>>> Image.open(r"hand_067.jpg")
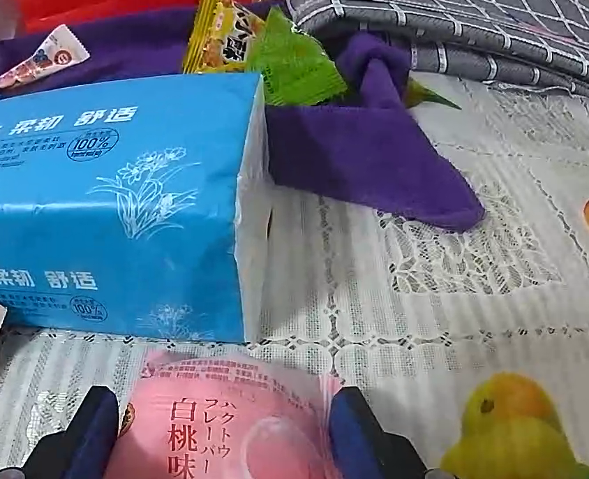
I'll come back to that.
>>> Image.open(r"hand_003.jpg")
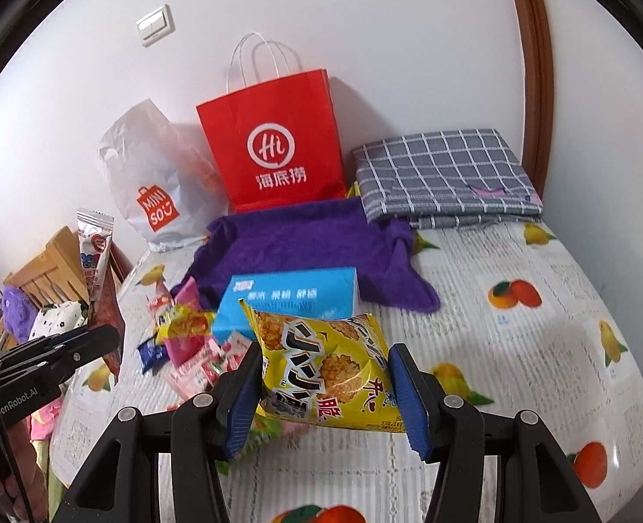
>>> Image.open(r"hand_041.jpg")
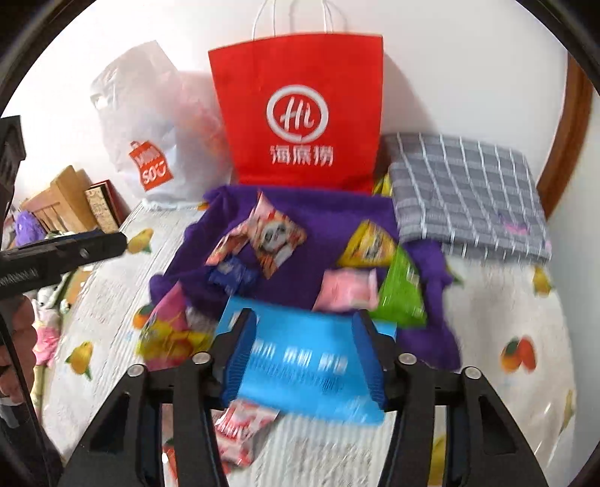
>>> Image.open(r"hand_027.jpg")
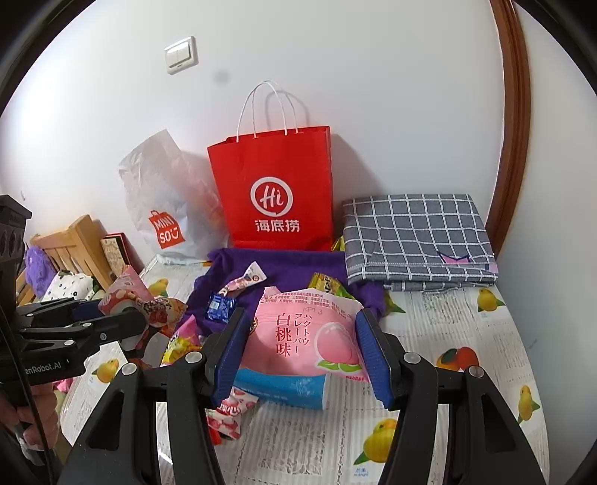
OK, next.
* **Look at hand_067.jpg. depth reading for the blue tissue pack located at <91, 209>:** 10.2 cm
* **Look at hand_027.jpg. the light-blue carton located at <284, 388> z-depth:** 23.5 cm
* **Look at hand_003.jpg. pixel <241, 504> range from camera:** 16.1 cm
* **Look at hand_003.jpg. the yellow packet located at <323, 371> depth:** 9.4 cm
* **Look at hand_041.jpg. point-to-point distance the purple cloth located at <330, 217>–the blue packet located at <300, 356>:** 22.8 cm
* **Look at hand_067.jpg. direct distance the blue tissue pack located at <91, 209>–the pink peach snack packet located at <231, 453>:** 7.0 cm
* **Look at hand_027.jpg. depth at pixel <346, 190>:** 52.3 cm
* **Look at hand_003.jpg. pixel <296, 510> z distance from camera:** 15.5 cm
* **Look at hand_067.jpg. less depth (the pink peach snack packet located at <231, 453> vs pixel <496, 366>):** the pink peach snack packet located at <231, 453>
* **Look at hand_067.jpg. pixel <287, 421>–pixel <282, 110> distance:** 12.7 cm
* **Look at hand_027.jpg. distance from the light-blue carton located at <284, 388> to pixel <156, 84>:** 69.7 cm
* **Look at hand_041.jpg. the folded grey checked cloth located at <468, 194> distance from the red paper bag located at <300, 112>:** 28.8 cm
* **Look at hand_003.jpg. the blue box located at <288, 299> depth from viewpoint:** 27.4 cm
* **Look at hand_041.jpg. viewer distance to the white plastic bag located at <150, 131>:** 25.8 cm
